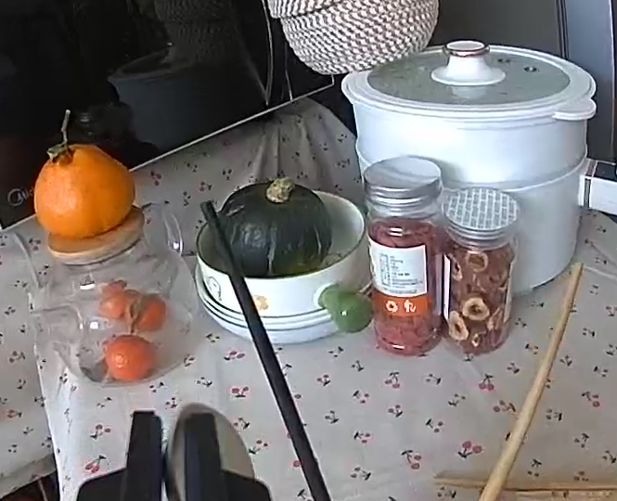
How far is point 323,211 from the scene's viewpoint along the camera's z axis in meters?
0.49

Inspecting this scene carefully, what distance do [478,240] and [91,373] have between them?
332 millimetres

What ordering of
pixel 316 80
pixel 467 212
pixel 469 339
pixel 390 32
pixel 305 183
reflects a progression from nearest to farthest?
1. pixel 467 212
2. pixel 469 339
3. pixel 390 32
4. pixel 316 80
5. pixel 305 183

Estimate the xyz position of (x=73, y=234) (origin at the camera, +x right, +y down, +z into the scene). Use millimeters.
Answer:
(-178, -14, 410)

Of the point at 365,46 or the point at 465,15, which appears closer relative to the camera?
the point at 365,46

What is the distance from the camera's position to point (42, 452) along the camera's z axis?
1.845ft

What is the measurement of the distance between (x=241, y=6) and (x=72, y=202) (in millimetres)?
329

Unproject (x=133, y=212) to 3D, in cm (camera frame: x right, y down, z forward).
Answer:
(-14.1, -3.2, 44.7)

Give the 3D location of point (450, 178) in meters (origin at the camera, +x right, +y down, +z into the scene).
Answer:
(0.112, -0.056, 0.435)

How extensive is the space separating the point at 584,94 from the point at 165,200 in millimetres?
455

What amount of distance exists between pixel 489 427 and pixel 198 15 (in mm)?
480

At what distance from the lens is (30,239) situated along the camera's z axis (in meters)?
0.54

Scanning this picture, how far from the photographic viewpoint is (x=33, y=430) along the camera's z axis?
22.18 inches

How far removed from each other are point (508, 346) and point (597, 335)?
8.5 cm

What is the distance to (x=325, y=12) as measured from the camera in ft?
1.61

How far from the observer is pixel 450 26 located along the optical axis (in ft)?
2.44

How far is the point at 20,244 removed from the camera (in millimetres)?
532

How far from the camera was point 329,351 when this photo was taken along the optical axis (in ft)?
1.54

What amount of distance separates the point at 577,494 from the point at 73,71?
537 mm

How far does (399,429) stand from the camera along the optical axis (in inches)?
15.36

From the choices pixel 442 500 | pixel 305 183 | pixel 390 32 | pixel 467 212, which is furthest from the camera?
pixel 305 183

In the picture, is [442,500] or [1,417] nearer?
[442,500]

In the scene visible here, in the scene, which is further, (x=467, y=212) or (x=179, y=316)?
(x=179, y=316)
